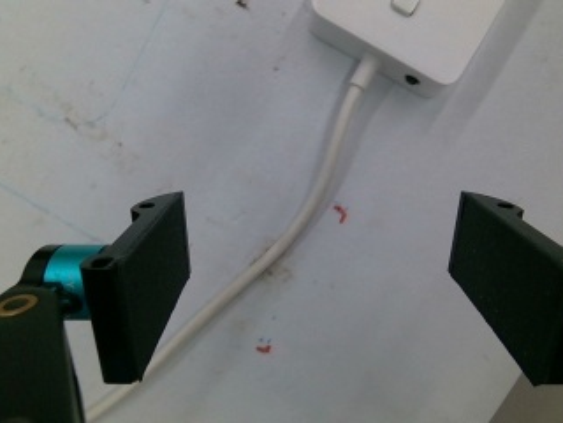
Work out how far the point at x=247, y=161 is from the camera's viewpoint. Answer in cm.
Roughly 22.8 cm from the viewpoint.
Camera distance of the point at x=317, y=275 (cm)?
I'd estimate 22.9 cm.
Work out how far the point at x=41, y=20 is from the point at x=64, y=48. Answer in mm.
Around 22 mm, point to point.
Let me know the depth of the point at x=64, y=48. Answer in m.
The camera is 0.231 m from the point at x=64, y=48.
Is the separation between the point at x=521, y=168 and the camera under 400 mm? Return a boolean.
True
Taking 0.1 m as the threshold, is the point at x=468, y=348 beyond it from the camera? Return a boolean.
True
